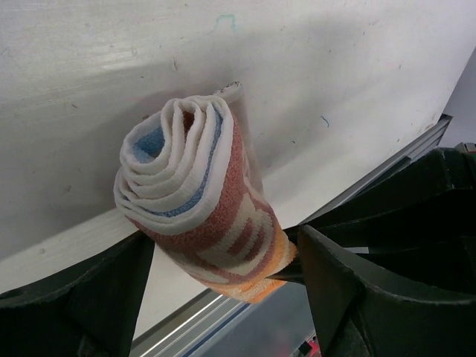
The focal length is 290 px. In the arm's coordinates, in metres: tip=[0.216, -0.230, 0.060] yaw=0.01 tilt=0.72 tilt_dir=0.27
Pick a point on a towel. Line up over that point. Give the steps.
Towel: pixel (189, 186)
Where the gripper would land: (174, 180)
Gap right in the image: about -0.022 m, ignoring height (the point only appears right of the landing spot because of the viewpoint)
Gap up in the image: about 0.044 m, ignoring height (the point only appears below the landing spot because of the viewpoint)
Image right, in the arm's axes = (cos(yaw), sin(yaw)) = (cos(0.01), sin(0.01)) = (1.000, 0.010)
Image up, in the arm's axes = (-sin(yaw), cos(yaw)) = (-0.010, 1.000)
Move = gap right * image right + gap up * image up = -0.022 * (1.000, 0.010) + 0.044 * (-0.010, 1.000) = (-0.022, 0.044) m
Goal = tip + move = (0.216, -0.230) + (-0.022, 0.044) = (0.194, -0.186) m
Distance to move = sqrt((-0.022)^2 + 0.044^2) = 0.049 m
Lined up already (within 0.02 m)? 0.049 >= 0.02, so no
